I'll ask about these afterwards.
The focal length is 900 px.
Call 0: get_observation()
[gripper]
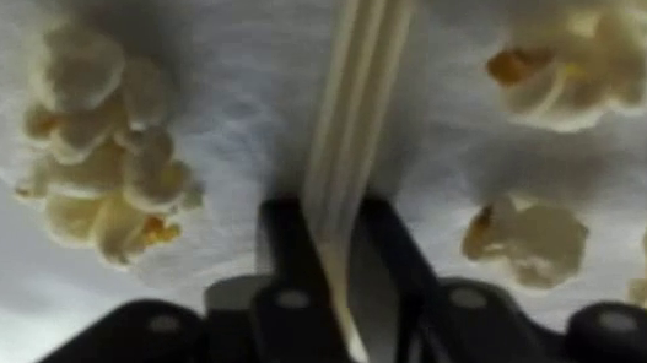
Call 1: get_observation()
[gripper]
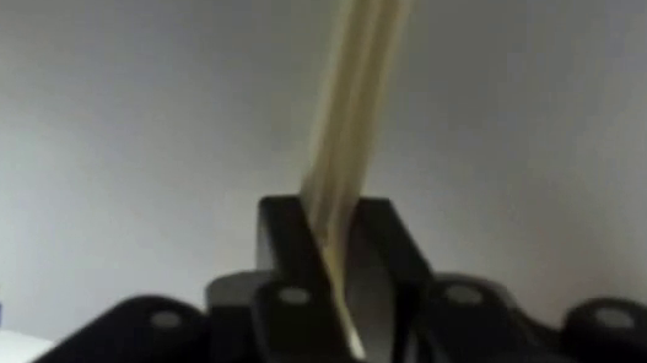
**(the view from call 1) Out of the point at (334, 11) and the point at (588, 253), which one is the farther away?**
The point at (588, 253) is the more distant one.

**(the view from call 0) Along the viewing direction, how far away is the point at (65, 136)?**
13.3 cm.

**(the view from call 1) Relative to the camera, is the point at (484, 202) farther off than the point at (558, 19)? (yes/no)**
yes

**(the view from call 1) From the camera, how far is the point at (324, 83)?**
That's 16.2 cm.

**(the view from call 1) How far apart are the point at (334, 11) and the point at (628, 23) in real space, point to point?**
They're about 4.5 cm apart.

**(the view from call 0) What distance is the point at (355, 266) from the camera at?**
I'd estimate 15.8 cm.

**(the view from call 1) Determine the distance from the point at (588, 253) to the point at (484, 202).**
About 2.7 cm apart.

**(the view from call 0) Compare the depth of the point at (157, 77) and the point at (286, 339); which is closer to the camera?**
The closer one is the point at (286, 339).

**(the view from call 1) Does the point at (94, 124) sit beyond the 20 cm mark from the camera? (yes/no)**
no

